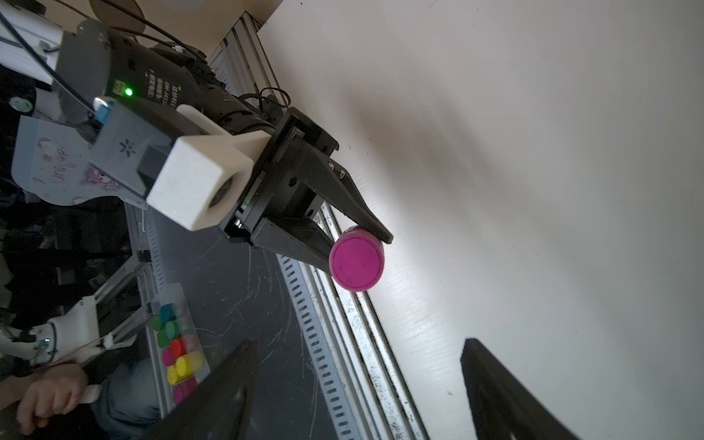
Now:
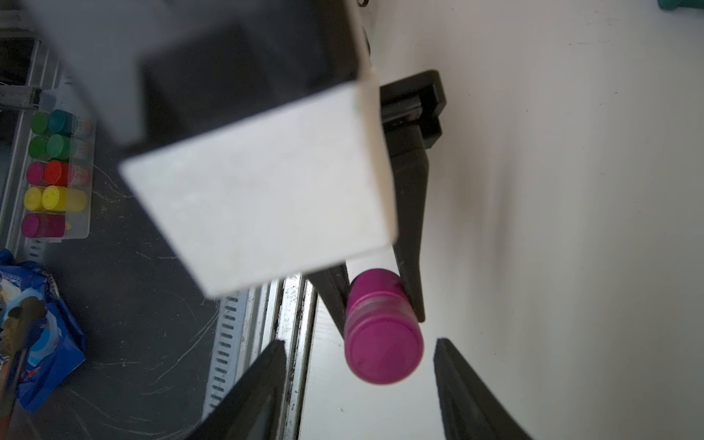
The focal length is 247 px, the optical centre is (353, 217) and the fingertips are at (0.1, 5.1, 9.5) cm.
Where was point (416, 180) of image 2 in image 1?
[313, 161]
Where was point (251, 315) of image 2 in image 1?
[339, 361]
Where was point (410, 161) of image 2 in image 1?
[302, 154]
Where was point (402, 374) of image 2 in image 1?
[376, 274]
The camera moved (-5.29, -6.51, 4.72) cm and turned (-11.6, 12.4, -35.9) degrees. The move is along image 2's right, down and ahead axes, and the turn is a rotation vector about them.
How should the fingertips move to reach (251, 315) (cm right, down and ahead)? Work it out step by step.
In image 1: (339, 361)
Lens distortion: small
With the camera's turn undone = (339, 361) rotated by (11.6, -12.4, 35.9) degrees = (223, 260)
Parallax in y = 260 - 315 = -55 px
Pixels from centre = 260 - 217 = 43 px
Depth = (focal length * move down - pixels from centre * move ahead) / parallax = (247 * (-6.51) - 43 * 4.72) / (-55) = (-1607.97 - 202.96) / (-55) = -1810.93 / (-55) = 32.9 cm
Right of the camera ≈ -13.6 cm
Down from the camera ≈ 12.2 cm
From the fingertips = (right, down, depth) - fingertips = (-13.6, 12.2, 32.9) - (0.1, 5.1, 9.5) = (-13.7, 7.1, 23.4) cm
Would the fingertips close on that exact spot? no
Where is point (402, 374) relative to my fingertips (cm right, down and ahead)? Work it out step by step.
In image 1: (376, 274)
Lens distortion: small
With the camera's turn undone = (376, 274) rotated by (11.6, -12.4, 35.9) degrees = (303, 213)
Parallax in y = 213 - 374 = -161 px
Pixels from centre = 213 - 217 = -4 px
Depth = (focal length * move down - pixels from centre * move ahead) / parallax = (247 * (-6.51) - (-4) * 4.72) / (-161) = (-1607.97 - (-18.88)) / (-161) = -1589.09 / (-161) = 9.9 cm
Right of the camera ≈ 2.0 cm
Down from the camera ≈ 5.9 cm
From the fingertips = (right, down, depth) - fingertips = (2.0, 5.9, 9.9) - (0.1, 5.1, 9.5) = (1.9, 0.8, 0.4) cm
Would the fingertips close on that exact spot? yes
